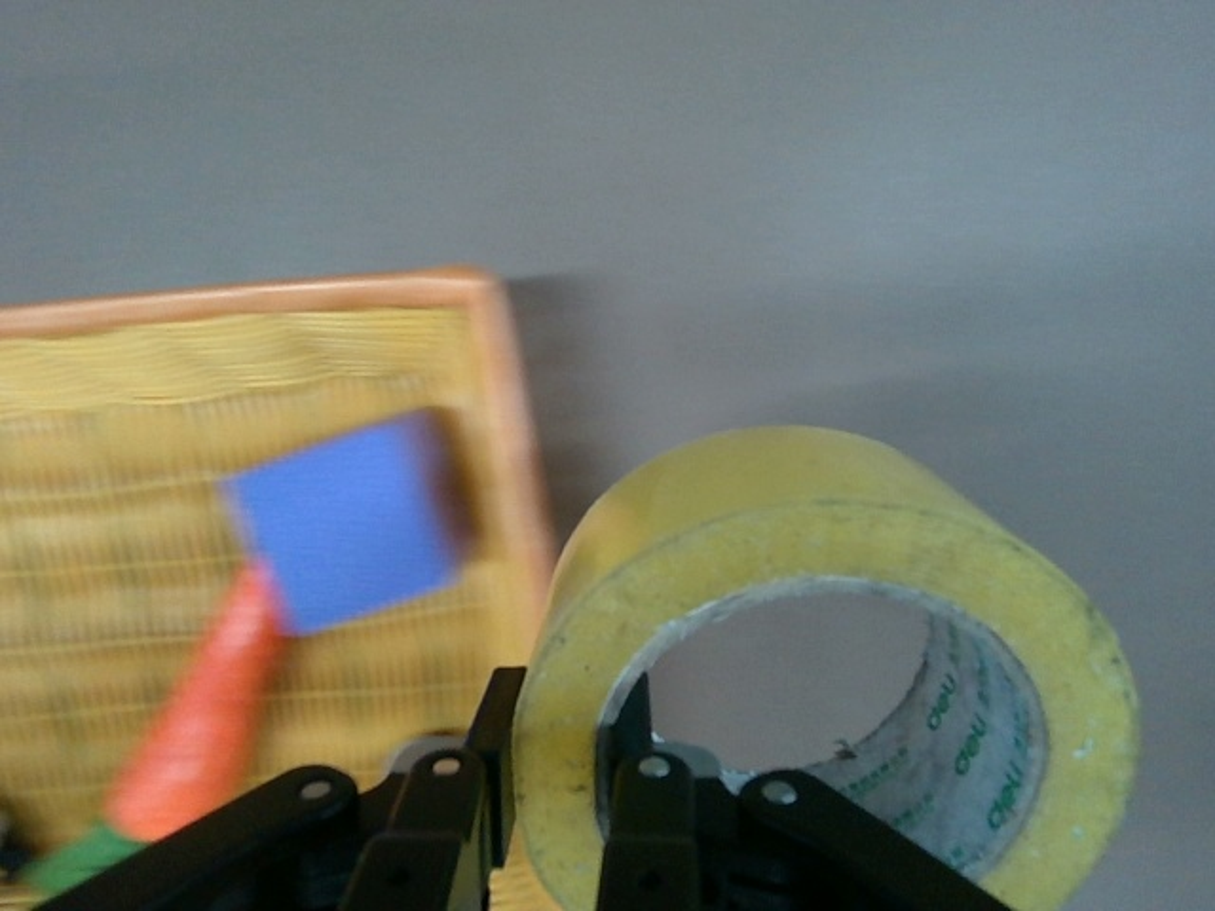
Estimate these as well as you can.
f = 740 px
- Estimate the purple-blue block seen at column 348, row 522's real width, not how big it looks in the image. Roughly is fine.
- 7 centimeters
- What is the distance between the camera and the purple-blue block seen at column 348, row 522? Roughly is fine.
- 25 centimeters
